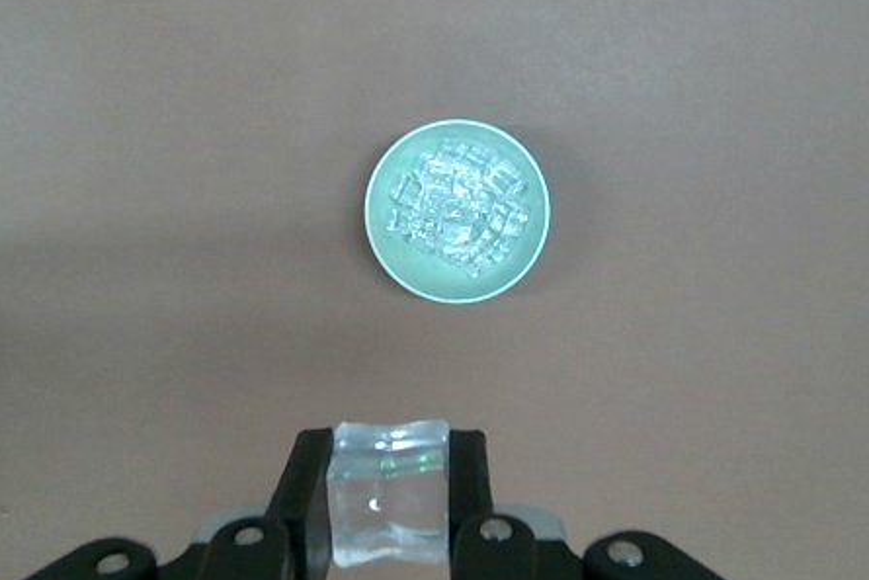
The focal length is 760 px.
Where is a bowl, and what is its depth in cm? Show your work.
Pixel: (389, 254)
Endpoints: (364, 211), (549, 211)
Span in pixels = 549 - 364 = 185 px
Real span: about 13.9 cm
Distance = focal length * real span / span in pixels = 760 * 13.9 / 185 = 57.1 cm
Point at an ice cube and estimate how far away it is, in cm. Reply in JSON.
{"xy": [389, 493], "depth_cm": 14.5}
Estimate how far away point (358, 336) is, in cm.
61.2
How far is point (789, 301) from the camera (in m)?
0.601
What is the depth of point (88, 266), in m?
0.612
